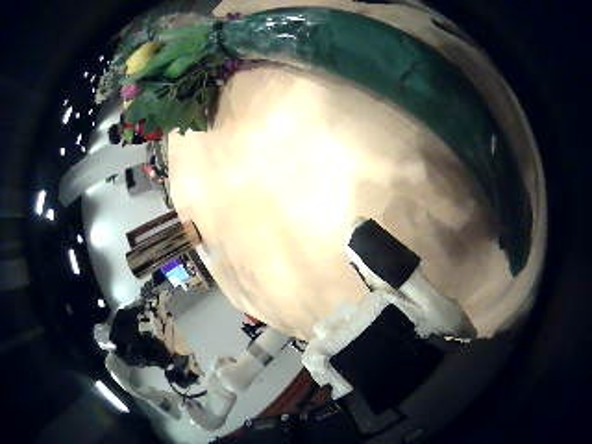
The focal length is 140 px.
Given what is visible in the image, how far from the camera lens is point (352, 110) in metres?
0.074

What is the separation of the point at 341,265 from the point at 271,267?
13.0 centimetres

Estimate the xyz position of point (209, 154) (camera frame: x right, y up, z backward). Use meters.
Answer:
(-0.143, 0.112, -0.209)

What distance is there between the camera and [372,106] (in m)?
0.066

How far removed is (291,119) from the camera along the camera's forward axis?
0.103 meters

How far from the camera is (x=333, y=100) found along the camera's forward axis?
78 mm

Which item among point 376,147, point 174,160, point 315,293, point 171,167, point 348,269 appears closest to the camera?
point 376,147

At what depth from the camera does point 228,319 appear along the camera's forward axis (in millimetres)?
2253

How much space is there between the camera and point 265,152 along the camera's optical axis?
13.5 cm

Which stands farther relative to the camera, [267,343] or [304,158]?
[267,343]

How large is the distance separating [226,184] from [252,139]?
97mm

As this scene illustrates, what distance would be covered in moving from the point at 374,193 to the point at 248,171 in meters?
0.139

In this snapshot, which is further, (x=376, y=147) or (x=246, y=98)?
(x=246, y=98)

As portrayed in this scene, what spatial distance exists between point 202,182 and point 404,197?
1.131ft

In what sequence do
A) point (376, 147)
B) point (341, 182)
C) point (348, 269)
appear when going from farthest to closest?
point (348, 269), point (341, 182), point (376, 147)

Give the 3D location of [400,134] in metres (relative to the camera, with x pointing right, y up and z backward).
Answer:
(0.068, 0.053, -0.064)

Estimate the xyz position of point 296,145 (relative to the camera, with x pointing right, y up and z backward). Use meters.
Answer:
(0.005, 0.063, -0.111)

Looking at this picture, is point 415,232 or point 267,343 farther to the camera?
point 267,343

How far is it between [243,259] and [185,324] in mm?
3151

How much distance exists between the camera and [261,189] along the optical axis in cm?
16.1

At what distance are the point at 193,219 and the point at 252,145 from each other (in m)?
0.478

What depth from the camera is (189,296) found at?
90.92 inches

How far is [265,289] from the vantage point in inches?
11.23
